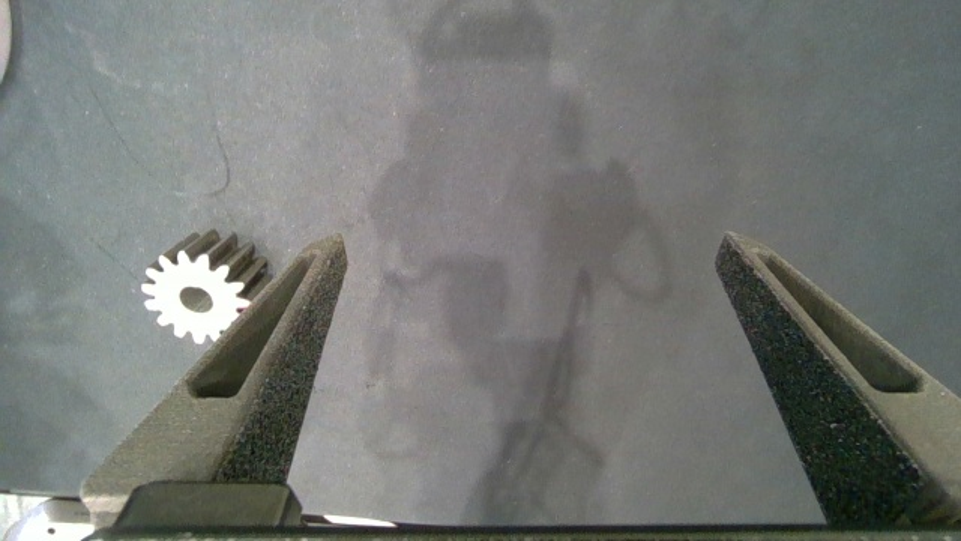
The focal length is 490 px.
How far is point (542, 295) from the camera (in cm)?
27.4
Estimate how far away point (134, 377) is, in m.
0.29
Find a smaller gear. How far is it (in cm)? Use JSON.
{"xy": [201, 286], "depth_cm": 23.2}
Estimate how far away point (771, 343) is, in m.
0.10
